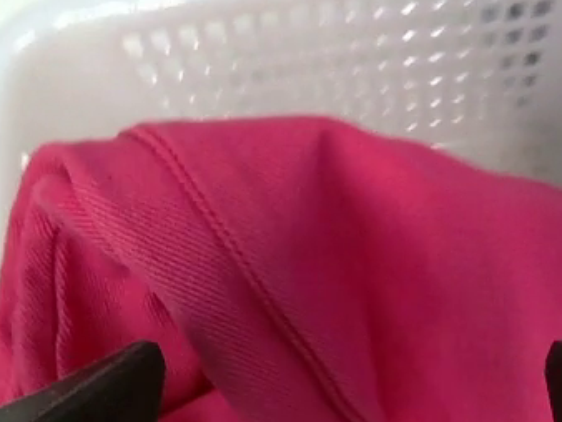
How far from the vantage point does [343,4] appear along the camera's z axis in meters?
0.246

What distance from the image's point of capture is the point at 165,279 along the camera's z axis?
0.148m

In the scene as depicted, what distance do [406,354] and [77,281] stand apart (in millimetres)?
89

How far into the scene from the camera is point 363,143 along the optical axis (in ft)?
0.573

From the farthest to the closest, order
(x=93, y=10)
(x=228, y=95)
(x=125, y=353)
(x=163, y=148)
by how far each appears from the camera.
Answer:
(x=228, y=95) → (x=93, y=10) → (x=163, y=148) → (x=125, y=353)

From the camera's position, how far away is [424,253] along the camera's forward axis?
0.175 meters

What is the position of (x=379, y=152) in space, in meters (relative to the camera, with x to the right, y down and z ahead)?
(0.027, -0.016, 0.176)

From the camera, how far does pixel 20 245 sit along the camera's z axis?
181mm

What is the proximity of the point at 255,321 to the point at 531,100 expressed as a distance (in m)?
0.191

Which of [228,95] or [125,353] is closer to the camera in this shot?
[125,353]

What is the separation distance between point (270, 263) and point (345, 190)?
1.26 inches

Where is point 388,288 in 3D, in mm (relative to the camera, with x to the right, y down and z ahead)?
(30, 21, 176)

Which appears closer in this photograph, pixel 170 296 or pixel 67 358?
pixel 170 296

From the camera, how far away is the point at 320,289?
16.2 cm

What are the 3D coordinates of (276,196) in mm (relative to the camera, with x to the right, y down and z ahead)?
(-1, -3, 162)

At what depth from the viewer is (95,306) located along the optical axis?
175 mm

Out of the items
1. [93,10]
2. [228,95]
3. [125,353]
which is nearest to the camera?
[125,353]

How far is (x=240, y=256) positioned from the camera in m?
0.153

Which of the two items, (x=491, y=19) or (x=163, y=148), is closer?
(x=163, y=148)

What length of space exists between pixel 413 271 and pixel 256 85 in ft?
0.422

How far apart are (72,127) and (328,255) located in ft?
0.448

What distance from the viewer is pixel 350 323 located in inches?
6.54

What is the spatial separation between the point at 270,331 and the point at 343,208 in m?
0.039
